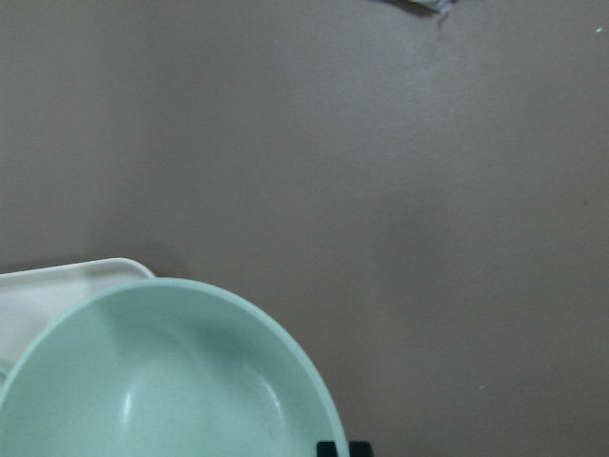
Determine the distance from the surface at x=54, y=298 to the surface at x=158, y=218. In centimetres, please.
~9.7 centimetres.

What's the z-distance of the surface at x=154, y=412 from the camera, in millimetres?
~210 millimetres.

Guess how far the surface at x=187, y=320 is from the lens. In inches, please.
~8.3 inches.

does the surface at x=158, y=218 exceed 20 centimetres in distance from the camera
Yes.

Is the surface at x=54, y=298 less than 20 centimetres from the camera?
No.

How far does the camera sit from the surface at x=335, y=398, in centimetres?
~29.2 centimetres.

